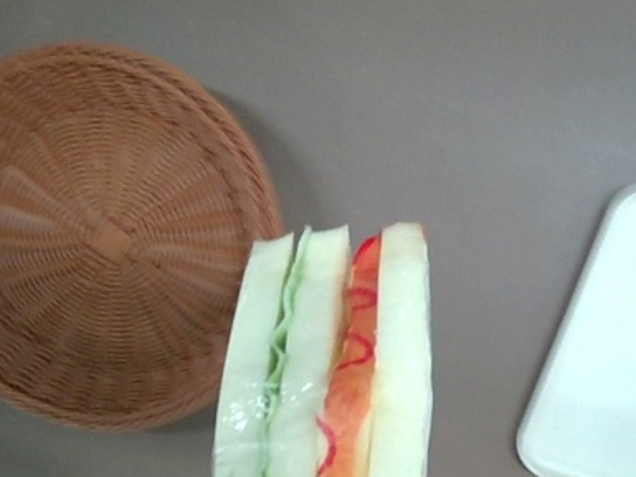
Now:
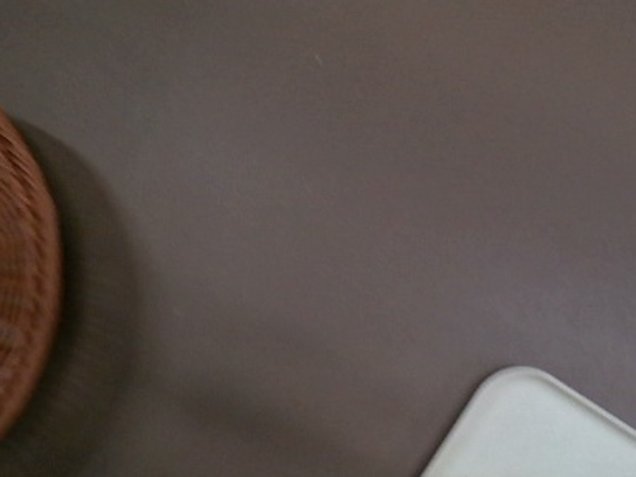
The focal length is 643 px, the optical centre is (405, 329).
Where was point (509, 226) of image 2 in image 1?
[607, 77]
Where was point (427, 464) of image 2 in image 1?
[578, 281]
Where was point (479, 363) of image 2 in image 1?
[604, 194]
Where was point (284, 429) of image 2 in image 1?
[463, 282]
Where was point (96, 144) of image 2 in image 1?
[248, 86]
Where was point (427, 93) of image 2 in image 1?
out of view
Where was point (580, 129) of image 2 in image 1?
out of view
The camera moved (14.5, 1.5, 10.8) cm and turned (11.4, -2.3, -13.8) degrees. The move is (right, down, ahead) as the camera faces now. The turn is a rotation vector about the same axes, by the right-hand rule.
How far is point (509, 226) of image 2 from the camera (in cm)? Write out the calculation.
In image 1: (607, 77)
Lens distortion: small
With the camera's turn undone = (607, 77) rotated by (-11.4, 2.3, 13.8) degrees = (663, 267)
Shift in x = 663 - 509 = 154 px
Pixels from centre = 663 - 405 = 258 px
Depth = (focal length · move right - pixels from centre · move ahead) / shift = (643 · 14.5 - 258 · 10.8) / 154 = (9323.5 - 2786.4) / 154 = 6537.1 / 154 = 42.4 cm
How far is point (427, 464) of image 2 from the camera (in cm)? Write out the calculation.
In image 1: (578, 281)
Lens distortion: small
With the camera's turn undone = (578, 281) rotated by (-11.4, 2.3, 13.8) degrees = (599, 455)
Shift in x = 599 - 427 = 172 px
Pixels from centre = 599 - 405 = 194 px
Depth = (focal length · move right - pixels from centre · move ahead) / shift = (643 · 14.5 - 194 · 10.8) / 172 = (9323.5 - 2095.2) / 172 = 7228.3 / 172 = 42.0 cm
